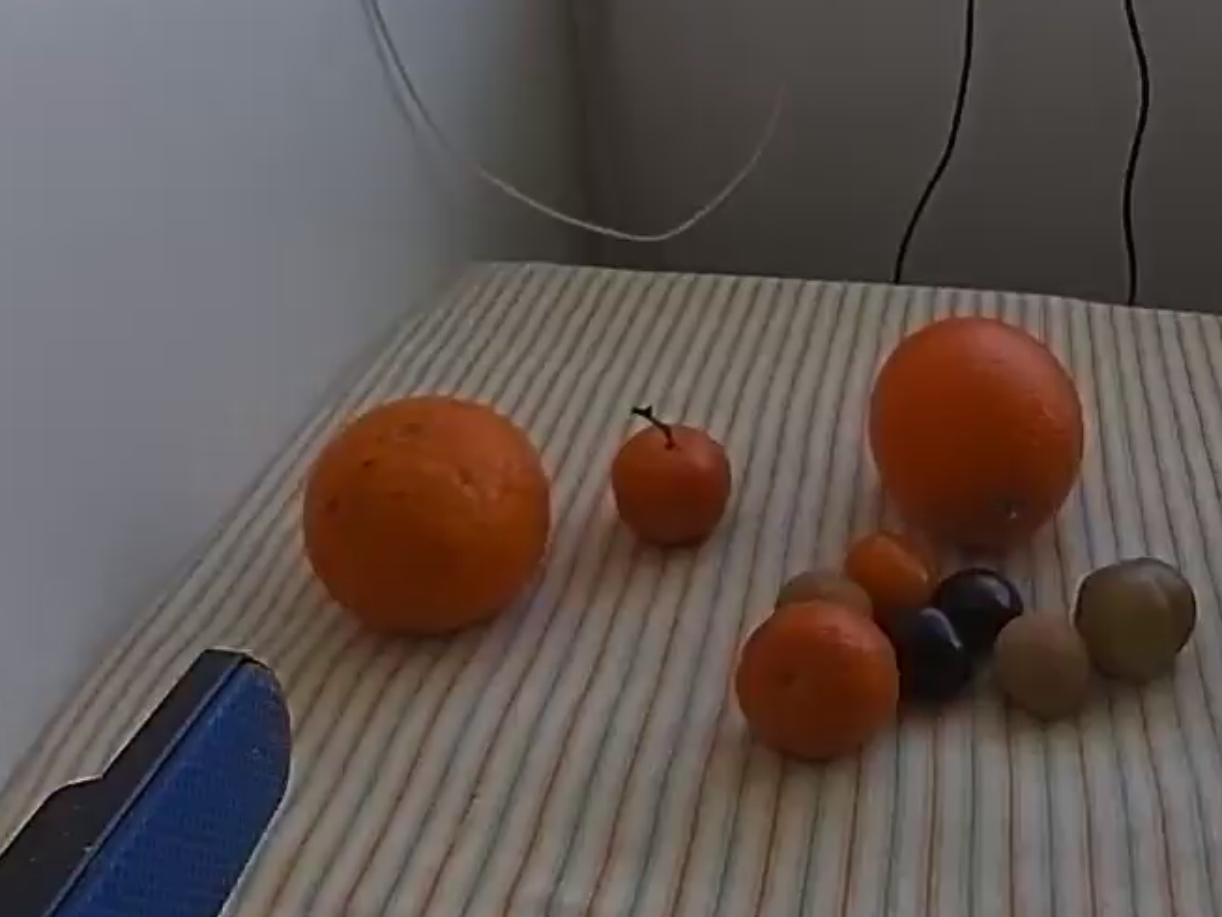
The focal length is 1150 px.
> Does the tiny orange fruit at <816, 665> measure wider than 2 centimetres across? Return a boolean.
True
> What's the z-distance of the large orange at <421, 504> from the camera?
Approximately 29.7 centimetres.
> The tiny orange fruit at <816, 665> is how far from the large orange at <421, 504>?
Approximately 11.4 centimetres.
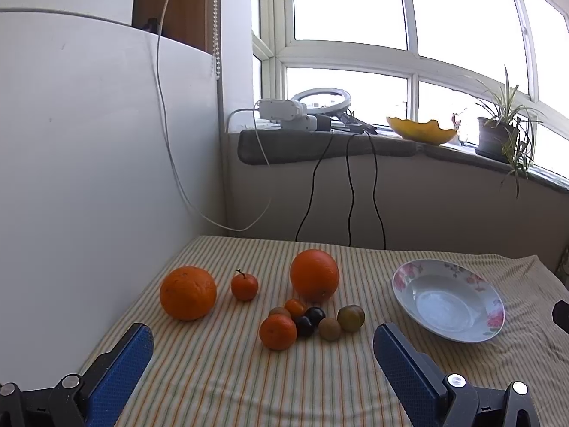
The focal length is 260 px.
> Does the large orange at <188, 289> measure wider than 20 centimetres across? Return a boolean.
False
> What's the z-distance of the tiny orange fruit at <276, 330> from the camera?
Approximately 26.3 centimetres.
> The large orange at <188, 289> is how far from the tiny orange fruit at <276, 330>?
Approximately 11.3 centimetres.
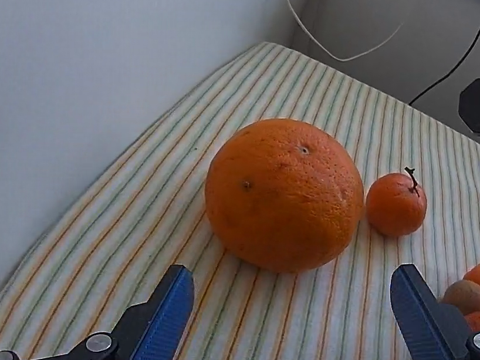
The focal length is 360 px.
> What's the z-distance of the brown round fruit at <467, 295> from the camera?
Approximately 17.2 centimetres.
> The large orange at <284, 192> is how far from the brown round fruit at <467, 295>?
Approximately 11.8 centimetres.
